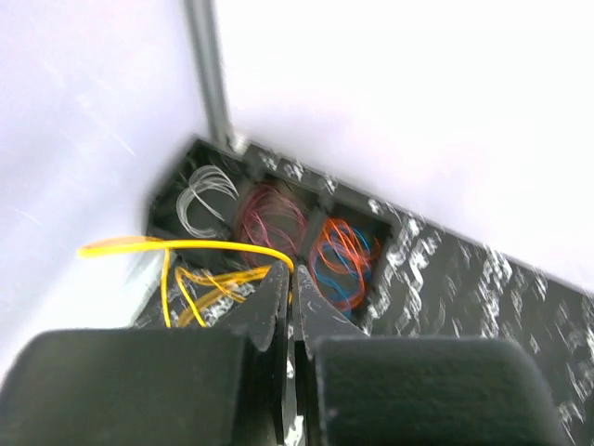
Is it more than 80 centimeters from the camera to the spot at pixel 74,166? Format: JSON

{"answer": false}

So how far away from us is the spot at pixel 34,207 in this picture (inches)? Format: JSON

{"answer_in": 14.3}

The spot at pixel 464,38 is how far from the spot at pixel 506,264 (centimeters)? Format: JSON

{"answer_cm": 43.2}

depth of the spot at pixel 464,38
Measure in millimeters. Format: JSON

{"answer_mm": 354}

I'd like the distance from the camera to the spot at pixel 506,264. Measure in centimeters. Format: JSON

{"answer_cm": 63.8}

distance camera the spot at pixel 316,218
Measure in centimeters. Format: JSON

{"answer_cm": 55.5}

